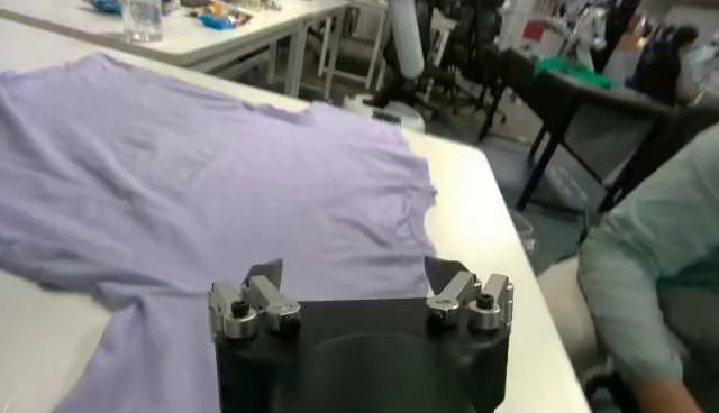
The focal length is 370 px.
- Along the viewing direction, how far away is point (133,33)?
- 70.7 cm.
